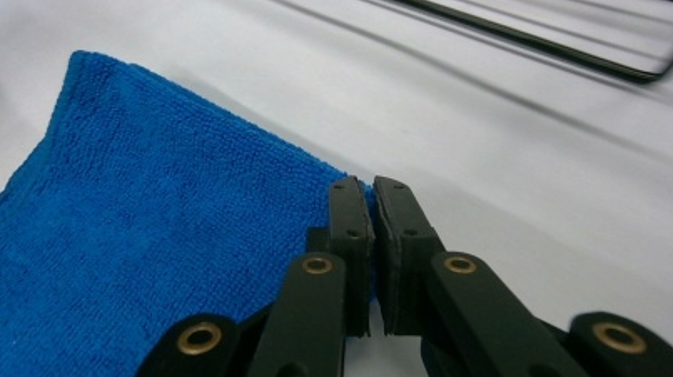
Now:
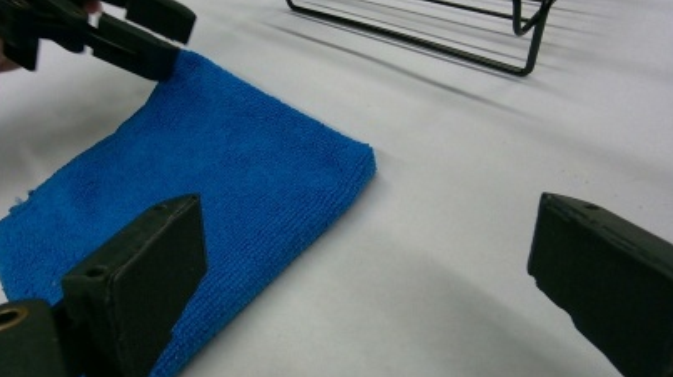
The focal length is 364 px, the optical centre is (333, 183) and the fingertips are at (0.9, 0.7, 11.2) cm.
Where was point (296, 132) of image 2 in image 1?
[284, 186]
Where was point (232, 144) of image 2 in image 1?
[189, 202]
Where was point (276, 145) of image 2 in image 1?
[257, 204]
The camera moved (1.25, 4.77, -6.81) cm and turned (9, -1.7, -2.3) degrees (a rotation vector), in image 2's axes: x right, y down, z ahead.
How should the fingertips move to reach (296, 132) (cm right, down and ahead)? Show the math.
Match in image 1: (284, 186)
Lens distortion: small
With the camera's turn undone = (284, 186) rotated by (-9, 1.7, 2.3) degrees = (293, 242)
Parallax in y = 242 - 132 = 110 px
Pixels from centre = 242 - 183 = 59 px
Depth = (focal length × move down - pixels from centre × move ahead) / parallax = (364 × 4.77 - 59 × (-6.81)) / 110 = (1736.28 - (-401.79)) / 110 = 2138.07 / 110 = 19.4 cm
Right of the camera = (x - centre x) × depth / focal length = (296 - 333) × 19.4 / 364 = -2.0 cm
Down from the camera = (y - centre y) × depth / focal length = (132 - 183) × 19.4 / 364 = -2.7 cm
From the fingertips = (right, down, depth) - fingertips = (-2.0, -2.7, 19.4) - (0.9, 0.7, 11.2) = (-2.9, -3.4, 8.2) cm
Between the fingers? no
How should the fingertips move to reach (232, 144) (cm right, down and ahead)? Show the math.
Match in image 1: (189, 202)
Lens distortion: small
With the camera's turn undone = (189, 202) rotated by (-9, 1.7, 2.3) degrees = (197, 254)
Parallax in y = 254 - 144 = 110 px
Pixels from centre = 254 - 183 = 71 px
Depth = (focal length × move down - pixels from centre × move ahead) / parallax = (364 × 4.77 - 71 × (-6.81)) / 110 = (1736.28 - (-483.51)) / 110 = 2219.79 / 110 = 20.2 cm
Right of the camera = (x - centre x) × depth / focal length = (232 - 333) × 20.2 / 364 = -5.6 cm
Down from the camera = (y - centre y) × depth / focal length = (144 - 183) × 20.2 / 364 = -2.2 cm
From the fingertips = (right, down, depth) - fingertips = (-5.6, -2.2, 20.2) - (0.9, 0.7, 11.2) = (-6.5, -2.9, 9.0) cm
Between the fingers? no
